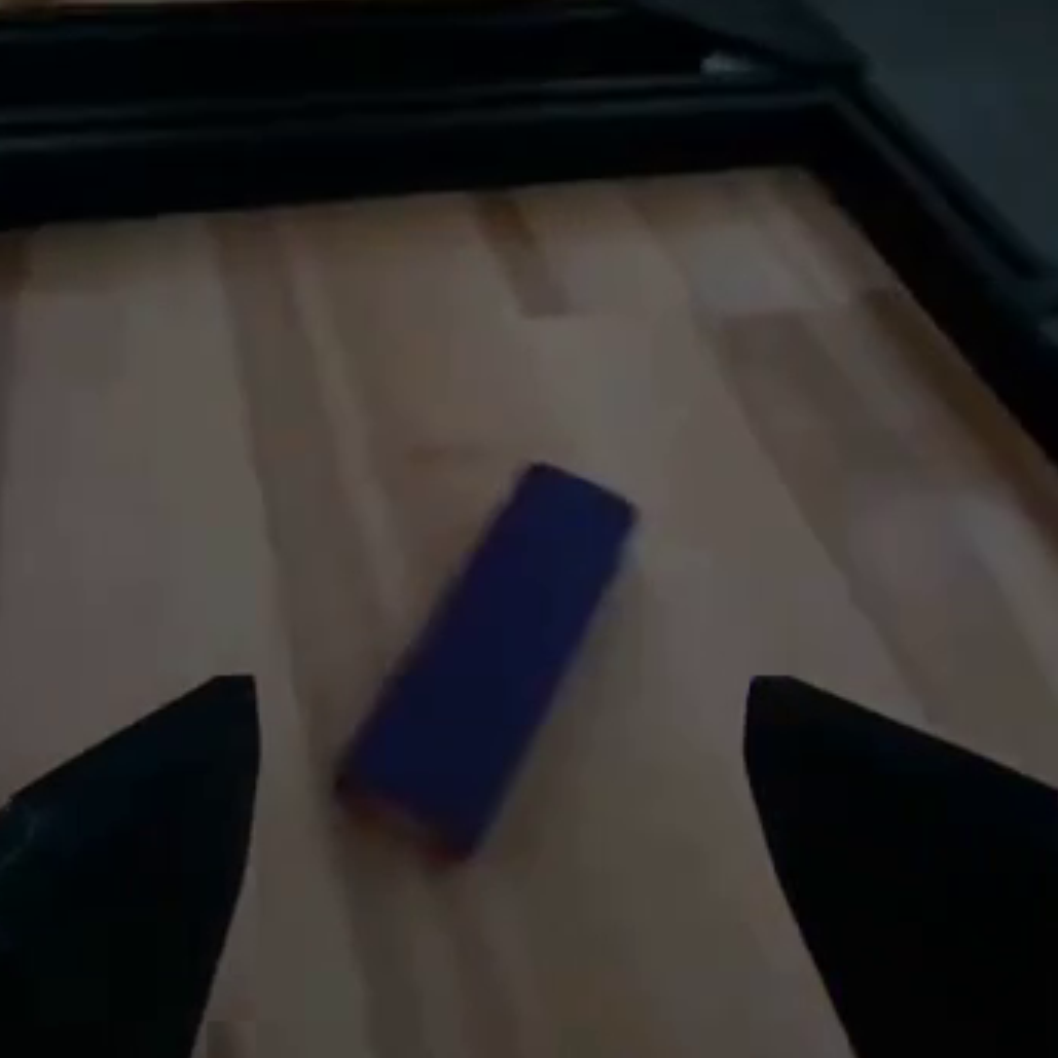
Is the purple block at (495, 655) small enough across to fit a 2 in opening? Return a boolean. True
